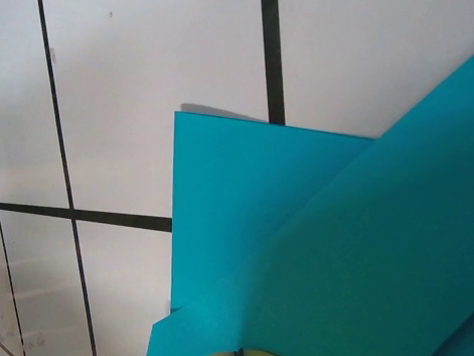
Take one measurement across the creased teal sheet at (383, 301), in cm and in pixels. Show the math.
True size ≈ 3.2 cm
Edge pixels: (303, 206), (429, 355)
Size in pixels = √((429 − 303)² + (355 − 206)²) = 195 px
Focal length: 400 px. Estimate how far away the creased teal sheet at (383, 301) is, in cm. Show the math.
Depth = focal length × true size / size in pixels = 400 × 3.2 / 195 = 6.6 cm
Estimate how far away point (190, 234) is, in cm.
9.9
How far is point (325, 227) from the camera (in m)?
0.071
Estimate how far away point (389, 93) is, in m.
0.061
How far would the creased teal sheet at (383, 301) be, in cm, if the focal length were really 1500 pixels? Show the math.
Depth = focal length × true size / size in pixels = 1500 × 3.2 / 195 = 24.6 cm
